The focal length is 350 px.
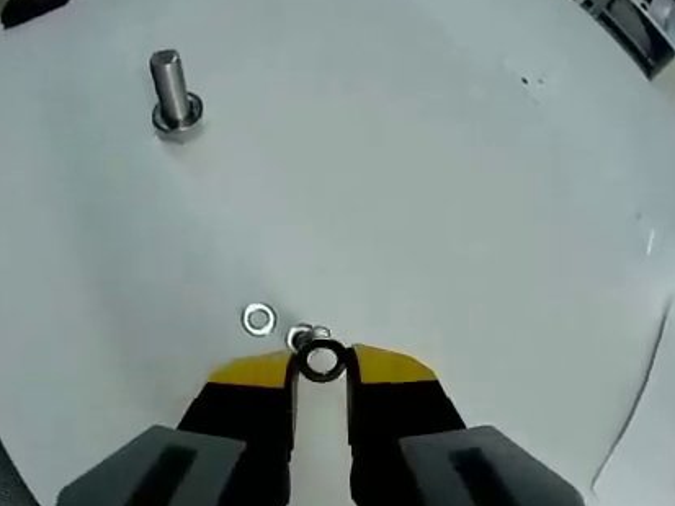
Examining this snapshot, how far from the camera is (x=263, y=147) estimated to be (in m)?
0.23

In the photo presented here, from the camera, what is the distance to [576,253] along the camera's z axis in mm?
263

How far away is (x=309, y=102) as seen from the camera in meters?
0.25

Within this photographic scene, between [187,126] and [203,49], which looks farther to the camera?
[203,49]

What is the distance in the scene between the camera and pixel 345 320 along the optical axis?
204 millimetres

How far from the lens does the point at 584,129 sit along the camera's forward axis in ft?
1.08

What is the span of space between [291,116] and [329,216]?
8.4 cm

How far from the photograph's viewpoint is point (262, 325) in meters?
0.19

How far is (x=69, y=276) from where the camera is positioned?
0.561 ft

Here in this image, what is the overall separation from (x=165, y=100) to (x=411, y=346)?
0.715 feet

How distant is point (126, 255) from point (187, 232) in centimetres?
4.2

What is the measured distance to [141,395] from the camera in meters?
0.16

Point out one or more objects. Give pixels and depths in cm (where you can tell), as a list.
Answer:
- threaded stud (170, 93): 17.6 cm
- small dark washer (324, 359)
- loose bolt (299, 335)

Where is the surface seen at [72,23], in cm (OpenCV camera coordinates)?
(-28.7, -23.8, 22.7)

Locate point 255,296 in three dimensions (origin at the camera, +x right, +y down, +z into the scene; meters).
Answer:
(-0.047, 0.026, 0.197)

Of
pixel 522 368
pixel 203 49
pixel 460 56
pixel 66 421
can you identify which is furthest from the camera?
pixel 460 56

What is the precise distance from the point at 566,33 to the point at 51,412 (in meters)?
0.83
